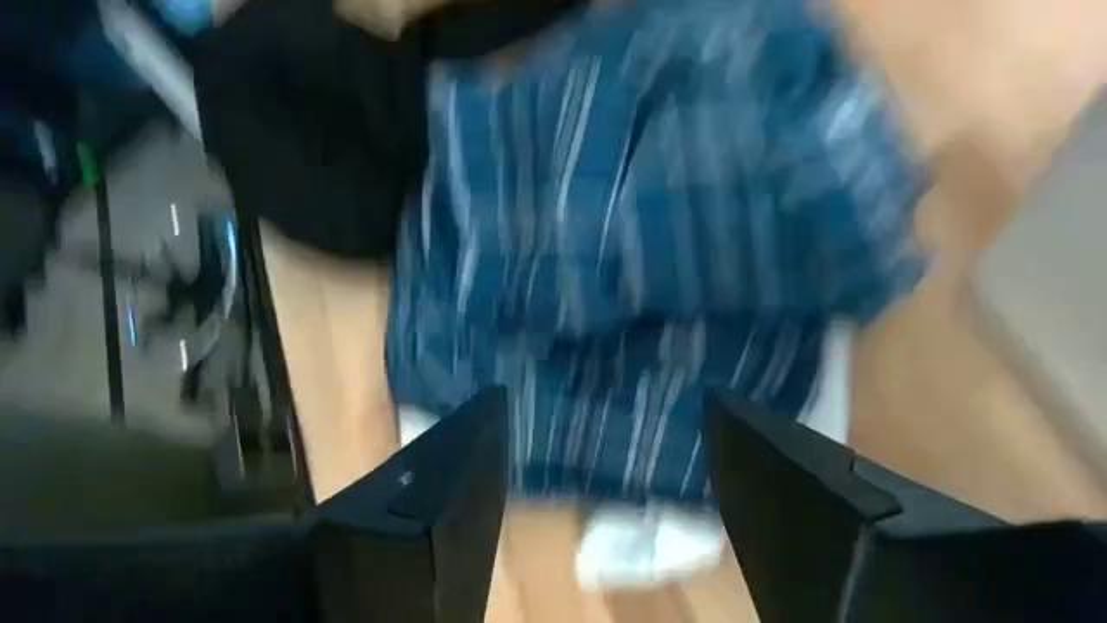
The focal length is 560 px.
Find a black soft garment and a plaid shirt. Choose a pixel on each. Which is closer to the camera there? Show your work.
Black soft garment: pixel (308, 85), depth ≈ 43.5 cm
Plaid shirt: pixel (659, 215), depth ≈ 27.1 cm
Compare the depths: 27.1 < 43.5
Answer: plaid shirt
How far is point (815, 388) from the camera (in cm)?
27.2
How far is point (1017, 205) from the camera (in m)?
0.289
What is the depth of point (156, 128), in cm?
62.6
